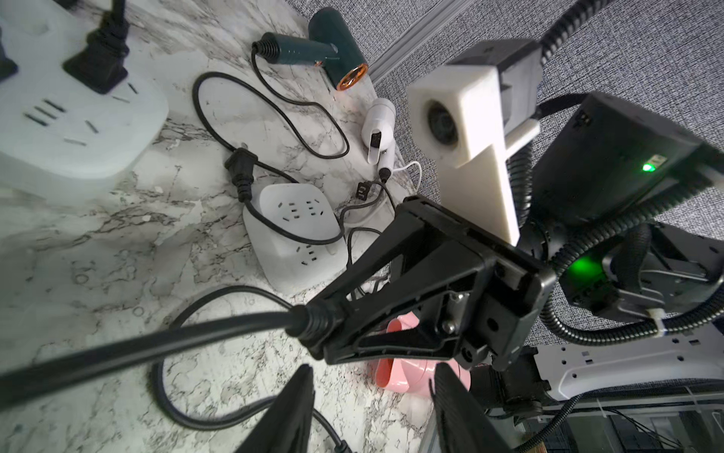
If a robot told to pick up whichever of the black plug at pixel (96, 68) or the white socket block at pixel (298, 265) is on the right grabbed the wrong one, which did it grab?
the black plug
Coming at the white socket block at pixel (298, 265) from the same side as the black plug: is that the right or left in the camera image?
left
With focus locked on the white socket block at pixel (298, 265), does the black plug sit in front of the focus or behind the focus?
in front of the focus
